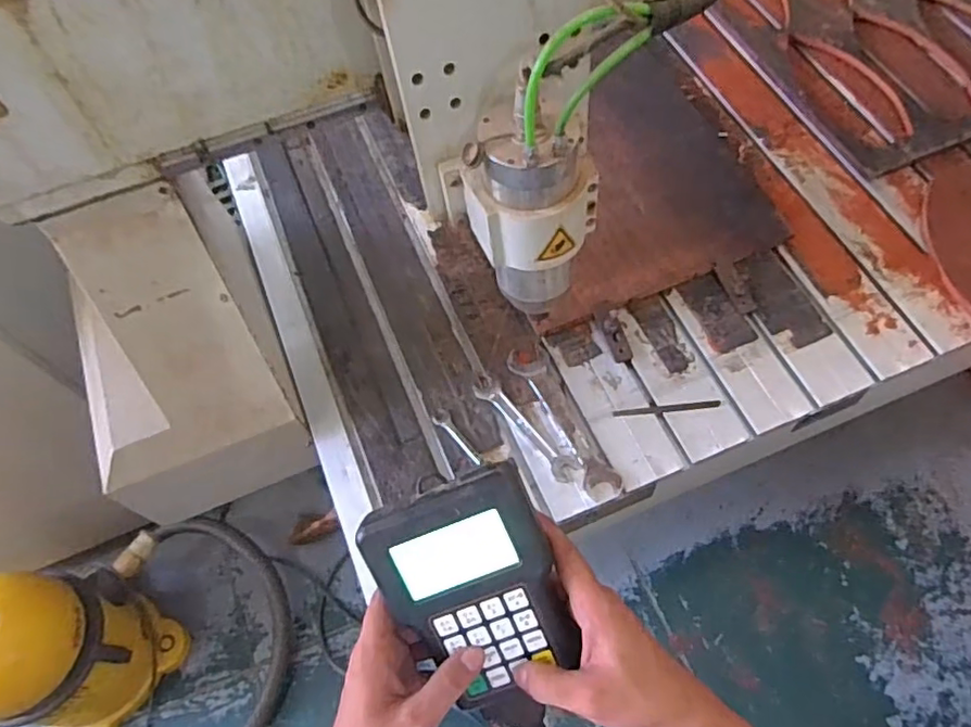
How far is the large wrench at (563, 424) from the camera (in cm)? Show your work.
Edge pixels: (520, 352), (610, 498)
Physical size parallel to the image plane: about 23.2 cm
Apparent size = sqrt((610 - 520)^2 + (498 - 352)^2) = 172 px
Focal length: about 650 px
Distance from the camera = focal length * physical size / apparent size = 650 * 23.2 / 172 = 87.7 cm
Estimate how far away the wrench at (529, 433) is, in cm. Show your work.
Edge pixels: (483, 386), (581, 484)
Physical size parallel to the image plane: about 19.0 cm
Apparent size = sqrt((581 - 483)^2 + (484 - 386)^2) = 139 px
Distance from the camera = focal length * physical size / apparent size = 650 * 19.0 / 139 = 88.8 cm
